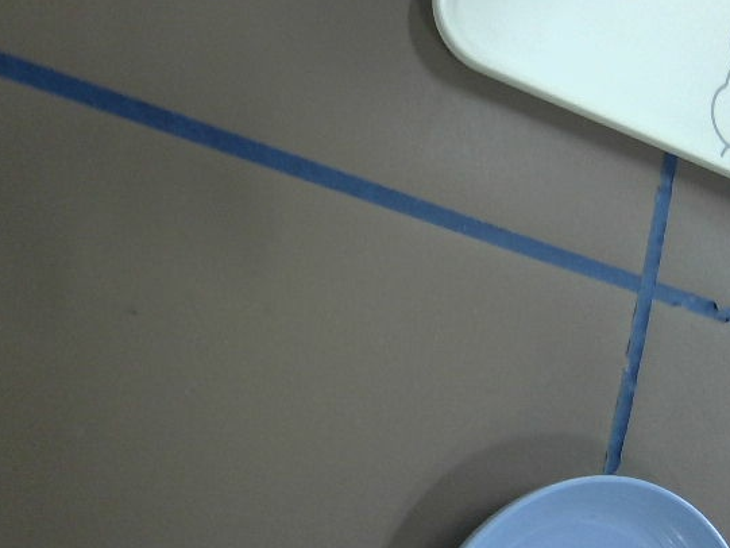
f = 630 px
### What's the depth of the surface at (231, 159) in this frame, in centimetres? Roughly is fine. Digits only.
29

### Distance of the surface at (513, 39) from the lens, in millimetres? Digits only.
326

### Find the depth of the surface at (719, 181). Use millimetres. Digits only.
362

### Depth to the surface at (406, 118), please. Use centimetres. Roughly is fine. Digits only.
31

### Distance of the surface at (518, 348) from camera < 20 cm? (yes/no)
No.

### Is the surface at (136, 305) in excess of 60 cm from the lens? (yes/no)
No.

